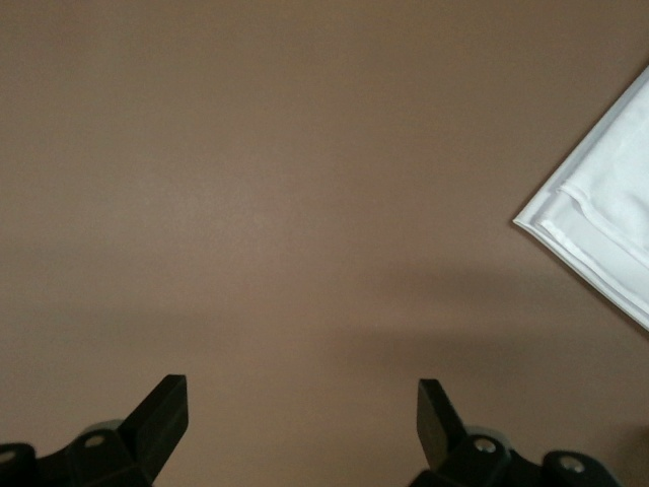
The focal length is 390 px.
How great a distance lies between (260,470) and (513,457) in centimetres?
34.6

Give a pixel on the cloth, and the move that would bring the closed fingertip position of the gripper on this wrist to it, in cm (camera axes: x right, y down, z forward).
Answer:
(608, 234), offset (27.1, -7.4, 19.6)

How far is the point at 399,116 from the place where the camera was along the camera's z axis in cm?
37.7

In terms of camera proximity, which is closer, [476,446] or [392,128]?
[476,446]

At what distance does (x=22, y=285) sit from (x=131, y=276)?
11.5cm

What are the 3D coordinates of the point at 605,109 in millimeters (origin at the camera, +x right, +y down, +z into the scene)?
(262, -131, 366)

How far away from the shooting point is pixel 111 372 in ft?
1.290

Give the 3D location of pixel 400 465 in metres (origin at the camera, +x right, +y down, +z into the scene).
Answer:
(0.071, 0.213, 0.382)

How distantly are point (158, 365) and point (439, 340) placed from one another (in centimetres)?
27.9

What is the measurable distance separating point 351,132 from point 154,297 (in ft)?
0.833

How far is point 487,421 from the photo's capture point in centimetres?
37.9

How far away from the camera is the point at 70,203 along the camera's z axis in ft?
1.296

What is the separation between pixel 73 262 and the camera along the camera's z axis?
0.395 meters

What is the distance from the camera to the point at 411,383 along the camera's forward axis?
1.250 ft

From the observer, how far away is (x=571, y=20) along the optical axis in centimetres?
36.9

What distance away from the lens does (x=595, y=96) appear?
1.207 ft

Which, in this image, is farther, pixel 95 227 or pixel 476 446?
pixel 95 227
